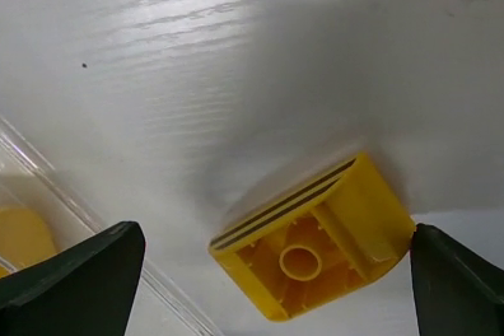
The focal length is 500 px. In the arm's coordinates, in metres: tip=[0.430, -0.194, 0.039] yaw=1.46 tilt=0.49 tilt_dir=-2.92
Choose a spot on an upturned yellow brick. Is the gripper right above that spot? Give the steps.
Upturned yellow brick: at (312, 239)
Where the gripper would land: (270, 226)
Offset right in the picture ≈ 0.014 m
Offset up in the picture ≈ -0.001 m
Picture right, in the arm's axes = (cos(yaw), sin(yaw)) = (cos(1.46), sin(1.46)) = (0.111, 0.994)
Picture up, in the arm's axes = (-sin(yaw), cos(yaw)) = (-0.994, 0.111)
Move = offset right × picture right + offset up × picture up = 0.014 × (0.111, 0.994) + (-0.001) × (-0.994, 0.111) = (0.003, 0.014) m
New position = tip + move = (0.430, -0.194) + (0.003, 0.014) = (0.433, -0.180) m
Distance to move = √(0.003² + 0.014²) = 0.014 m
Lined up (within 0.02 m)? 0.014 < 0.02, so yes
